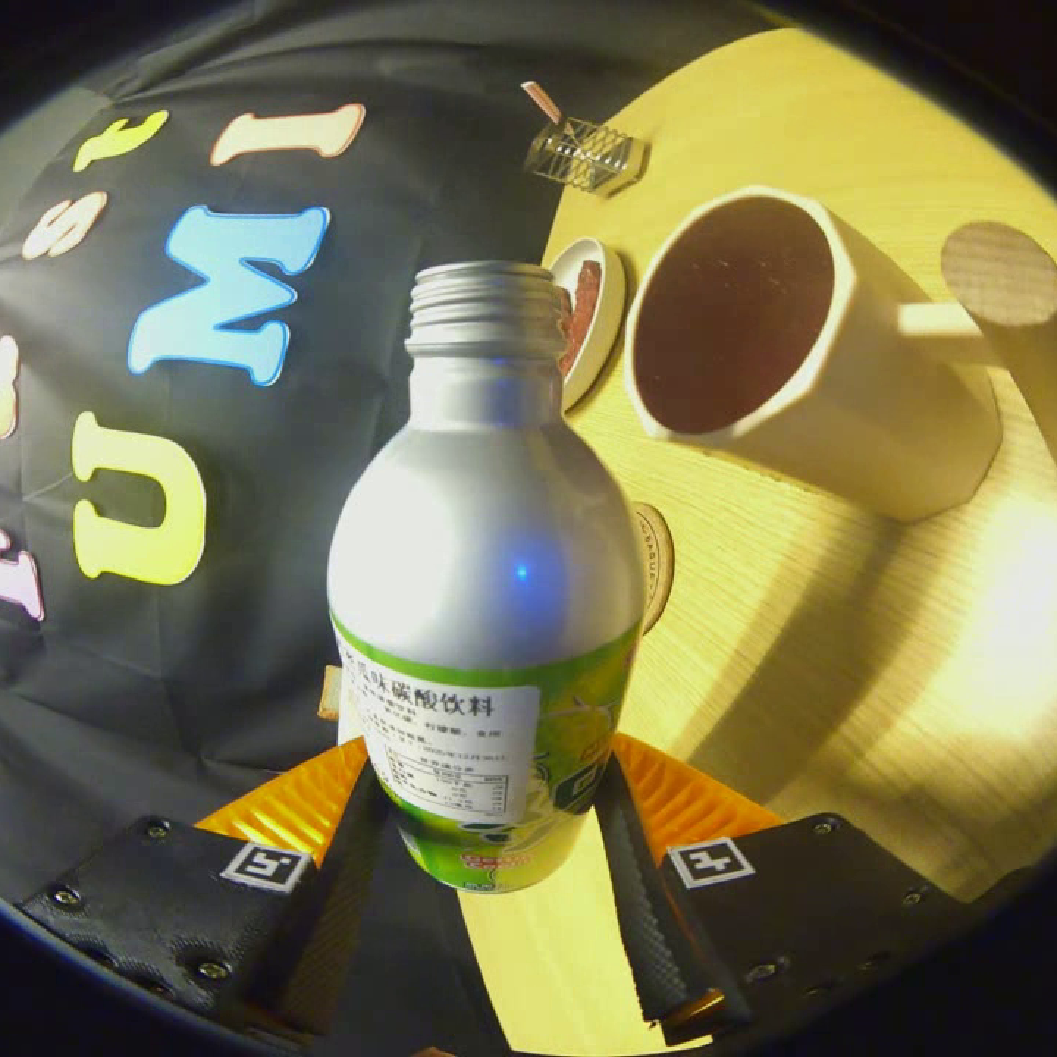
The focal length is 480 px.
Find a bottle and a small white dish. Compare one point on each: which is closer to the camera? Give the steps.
Bottle: pixel (488, 548), depth ≈ 7.3 cm
Small white dish: pixel (586, 251), depth ≈ 38.6 cm
Comparison: 7.3 < 38.6
Answer: bottle
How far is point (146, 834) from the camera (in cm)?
6.1
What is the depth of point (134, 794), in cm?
65.3
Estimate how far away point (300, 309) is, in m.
0.593
